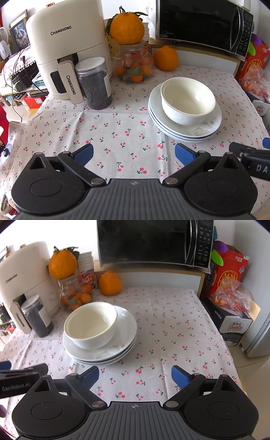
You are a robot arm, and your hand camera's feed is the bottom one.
Question: The cherry-print cloth at <177, 330> is how far from the camera? Answer in inches. A rough figure will do.
Answer: approximately 13 inches

Question: Checking: how far is the fruit jar at <76, 294> from my camera right now? Answer in inches. A rough figure will do.
Answer: approximately 15 inches

Question: Given 7.2 inches, is point <161, 254> nearer the camera than that? (yes/no)
Answer: no

Question: What's the camera depth reading for point <62, 287>? Answer in inches. A rough figure will do.
Answer: approximately 14 inches

Question: What's the z-distance of point <65, 309> from the camera? Answer in inches. A rough figure will do.
Answer: approximately 16 inches

Question: I'd like to know the distance between the fruit jar at <76, 294> and the cherry-print cloth at <177, 330>. Answer in inches. A rough figure will do.
Answer: approximately 14 inches

